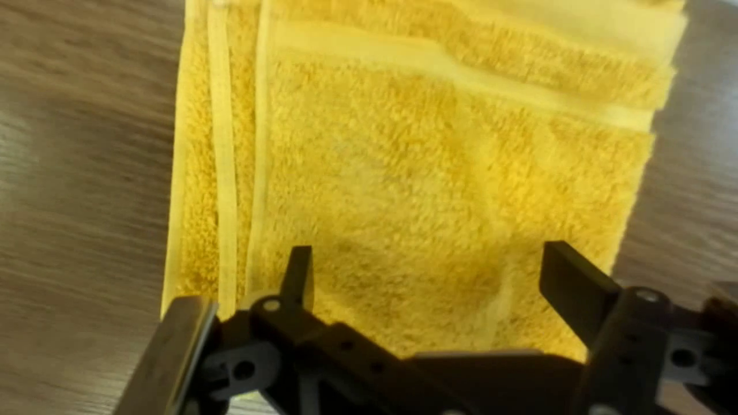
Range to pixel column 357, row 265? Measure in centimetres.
roughly 16.7 cm
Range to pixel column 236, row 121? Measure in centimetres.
roughly 15.4 cm
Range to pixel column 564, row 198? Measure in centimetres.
roughly 16.7 cm
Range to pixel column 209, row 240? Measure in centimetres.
roughly 16.2 cm
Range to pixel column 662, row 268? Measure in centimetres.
roughly 17.8 cm
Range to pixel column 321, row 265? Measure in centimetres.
roughly 16.7 cm
